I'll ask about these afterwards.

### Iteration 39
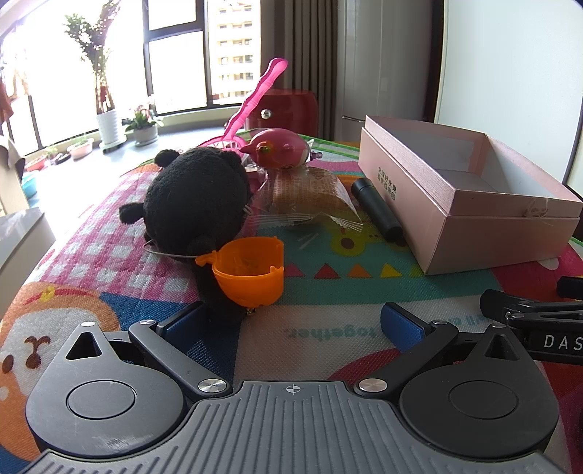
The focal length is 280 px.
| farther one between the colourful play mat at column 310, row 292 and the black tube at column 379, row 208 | the black tube |

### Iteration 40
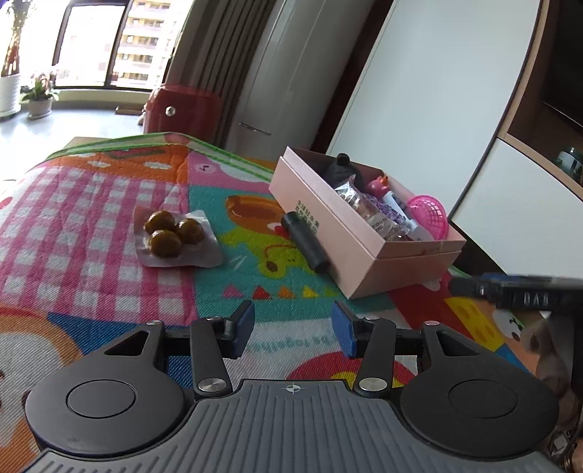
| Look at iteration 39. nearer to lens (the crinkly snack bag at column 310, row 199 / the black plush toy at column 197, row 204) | the black plush toy |
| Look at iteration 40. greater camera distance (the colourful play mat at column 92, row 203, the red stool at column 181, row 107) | the red stool |
